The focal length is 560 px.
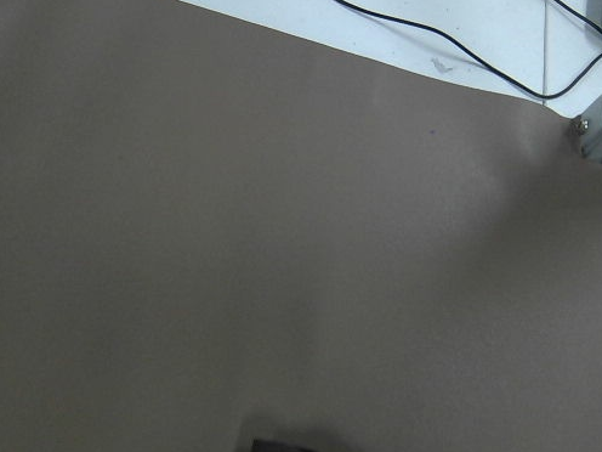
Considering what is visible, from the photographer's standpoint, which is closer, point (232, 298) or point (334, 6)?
point (232, 298)

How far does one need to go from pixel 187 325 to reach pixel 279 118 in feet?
0.42

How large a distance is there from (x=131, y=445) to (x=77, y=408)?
27 mm

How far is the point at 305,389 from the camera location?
0.829 ft

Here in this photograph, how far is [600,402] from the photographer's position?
0.28 metres

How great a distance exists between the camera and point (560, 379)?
0.911 ft

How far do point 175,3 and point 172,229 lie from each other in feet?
0.49

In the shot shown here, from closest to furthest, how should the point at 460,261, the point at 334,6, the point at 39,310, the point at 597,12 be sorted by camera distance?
the point at 39,310 < the point at 460,261 < the point at 334,6 < the point at 597,12

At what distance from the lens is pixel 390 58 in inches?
19.51

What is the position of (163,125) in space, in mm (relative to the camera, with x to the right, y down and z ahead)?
(-73, -53, 299)

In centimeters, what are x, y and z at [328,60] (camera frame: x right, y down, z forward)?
(1.6, -10.0, 34.0)

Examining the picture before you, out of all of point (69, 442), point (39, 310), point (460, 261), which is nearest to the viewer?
point (69, 442)

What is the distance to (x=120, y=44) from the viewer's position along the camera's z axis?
318mm

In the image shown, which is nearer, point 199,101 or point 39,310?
point 39,310

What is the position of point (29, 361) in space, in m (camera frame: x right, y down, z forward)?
(-0.115, 0.057, 0.236)

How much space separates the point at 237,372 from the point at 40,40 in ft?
0.69

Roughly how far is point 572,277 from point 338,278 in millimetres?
129

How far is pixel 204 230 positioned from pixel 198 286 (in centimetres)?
2.9

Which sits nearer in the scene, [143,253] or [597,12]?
[143,253]

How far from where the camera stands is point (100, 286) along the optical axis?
255mm

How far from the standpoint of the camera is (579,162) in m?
0.34

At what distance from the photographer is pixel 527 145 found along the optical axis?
338 mm

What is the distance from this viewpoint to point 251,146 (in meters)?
0.30
